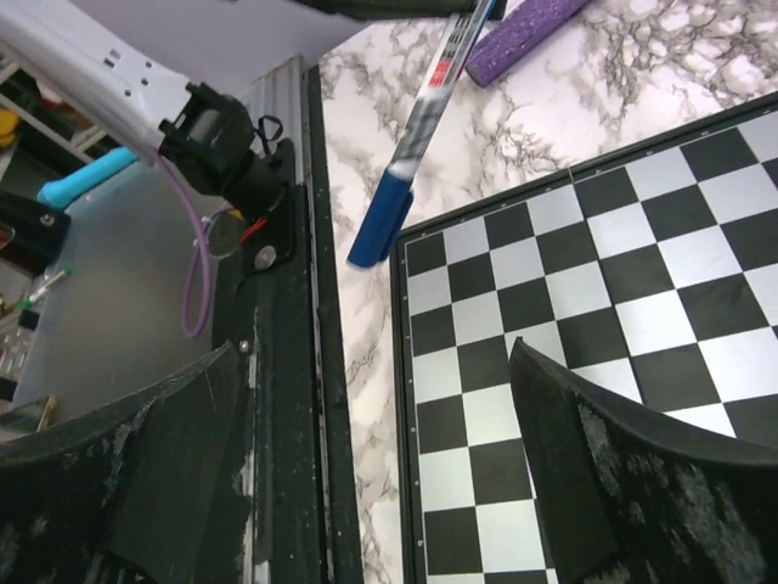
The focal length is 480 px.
Wedging a spacer between the marker seen at <393, 200> and the purple cylinder seen at <536, 18>, should it be placed just right or left of the marker seen at <393, 200> in the image?
Answer:
right
If things can only be pushed rightward in the camera's view, which of the marker seen at <393, 200> or the purple cylinder seen at <536, 18> should be pushed to widen the gap between them?
Answer:
the purple cylinder
If the purple cylinder seen at <536, 18> and the marker seen at <393, 200> swapped places, would the purple cylinder seen at <536, 18> look bigger to the camera afterward?
Answer:
yes
If the camera pans steadily, which direction, right or left, makes the chessboard seen at <627, 264> drop out of view soonest?
Answer:
left
Would it be accurate to say the purple cylinder seen at <536, 18> is farther from the camera than the marker seen at <393, 200>?
Answer:
yes
